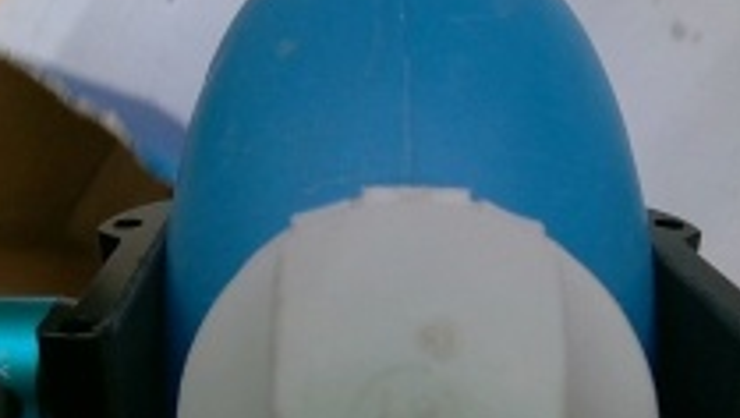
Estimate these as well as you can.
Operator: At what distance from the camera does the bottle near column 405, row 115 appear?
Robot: 79 millimetres from the camera.
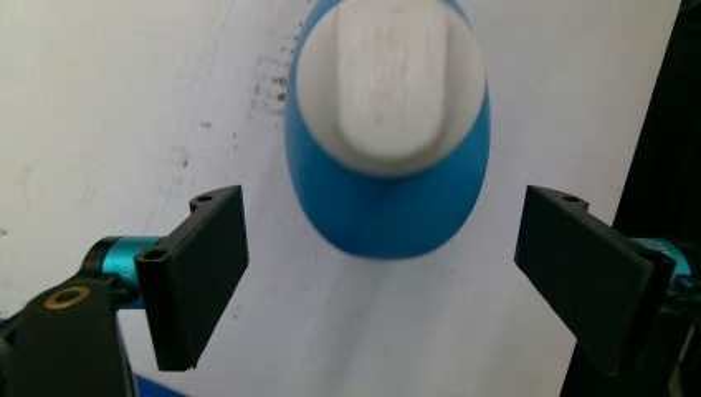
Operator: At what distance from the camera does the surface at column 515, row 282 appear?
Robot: 239 millimetres from the camera.
